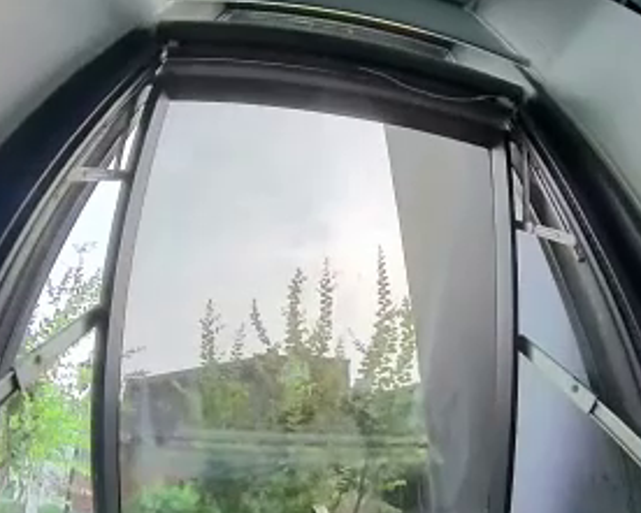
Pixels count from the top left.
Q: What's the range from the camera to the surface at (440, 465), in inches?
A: 19.1
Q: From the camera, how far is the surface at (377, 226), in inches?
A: 24.1
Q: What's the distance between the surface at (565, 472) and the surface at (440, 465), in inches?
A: 8.6
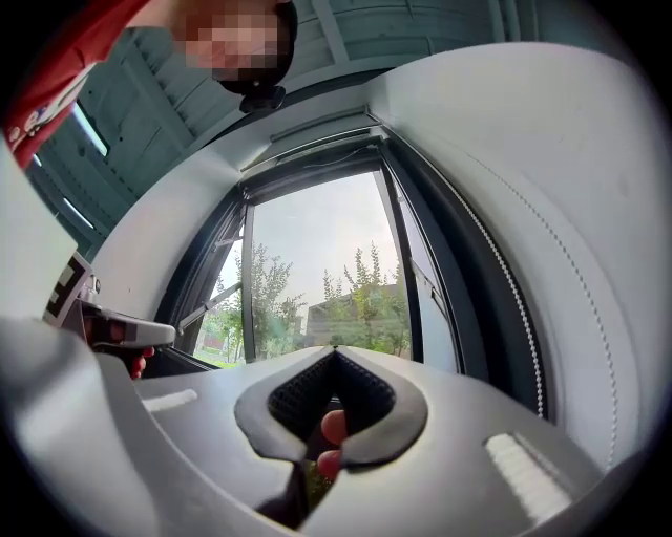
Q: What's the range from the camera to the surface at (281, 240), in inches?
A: 26.1
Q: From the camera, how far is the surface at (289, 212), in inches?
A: 26.8
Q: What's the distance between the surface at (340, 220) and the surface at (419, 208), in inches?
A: 14.4
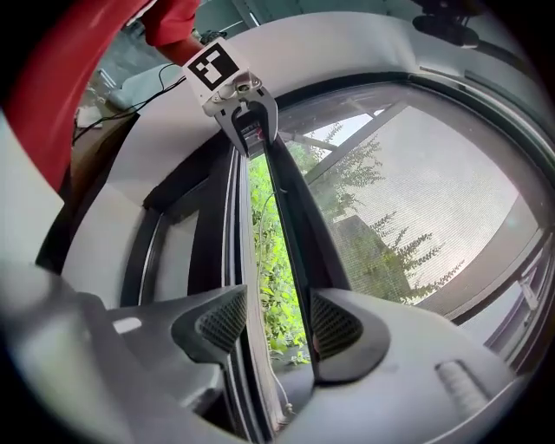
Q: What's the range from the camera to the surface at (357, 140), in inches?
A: 17.0
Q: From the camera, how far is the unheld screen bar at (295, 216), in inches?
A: 4.9
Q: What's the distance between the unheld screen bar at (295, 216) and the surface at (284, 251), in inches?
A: 21.4
